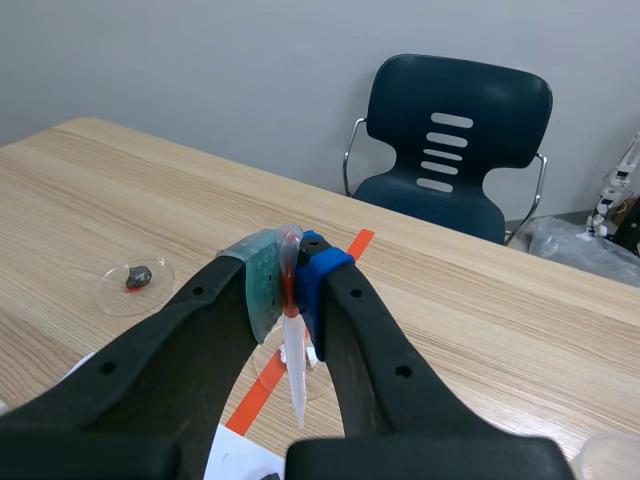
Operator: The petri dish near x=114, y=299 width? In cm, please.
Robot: Approx. 9 centimetres.
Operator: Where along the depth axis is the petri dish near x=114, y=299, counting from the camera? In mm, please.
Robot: Approx. 452 millimetres.
